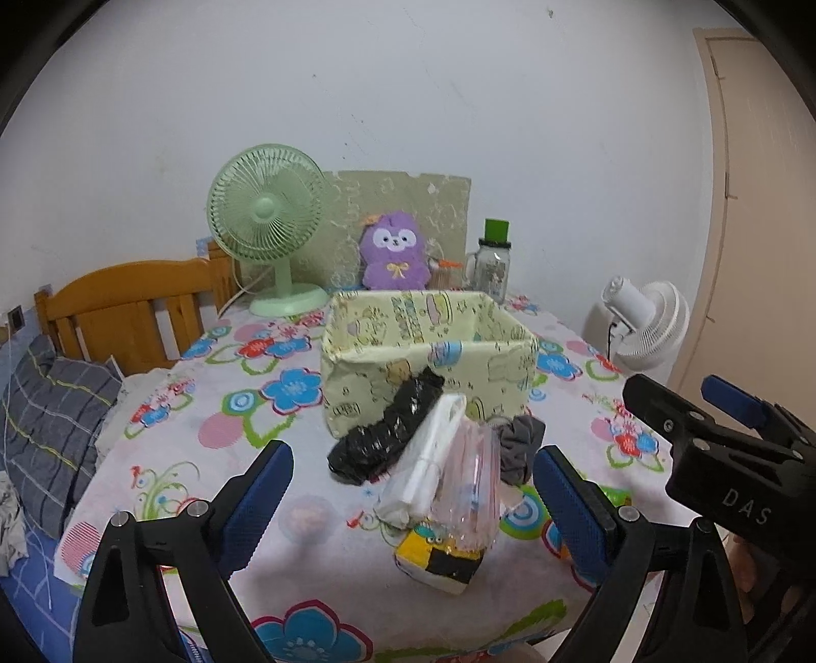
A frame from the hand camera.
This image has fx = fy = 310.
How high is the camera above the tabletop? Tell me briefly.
The lens's height over the tabletop is 0.212 meters.
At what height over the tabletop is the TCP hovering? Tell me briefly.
The fingertips are 0.119 meters off the tabletop.
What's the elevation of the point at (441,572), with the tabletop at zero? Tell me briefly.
The point at (441,572) is 0.022 meters above the tabletop.
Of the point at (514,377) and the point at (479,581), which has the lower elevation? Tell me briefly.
The one that's lower is the point at (479,581).
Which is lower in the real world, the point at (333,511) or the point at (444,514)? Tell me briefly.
The one that's lower is the point at (333,511).
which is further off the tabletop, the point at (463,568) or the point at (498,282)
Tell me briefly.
Of the point at (463,568) and the point at (498,282), the point at (498,282) is higher.
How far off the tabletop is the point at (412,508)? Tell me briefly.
Measured up from the tabletop, the point at (412,508) is at 0.057 meters.
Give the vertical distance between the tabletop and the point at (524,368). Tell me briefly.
Measured up from the tabletop, the point at (524,368) is at 0.073 meters.
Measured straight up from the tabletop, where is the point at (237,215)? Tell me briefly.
Measured up from the tabletop, the point at (237,215) is at 0.203 meters.
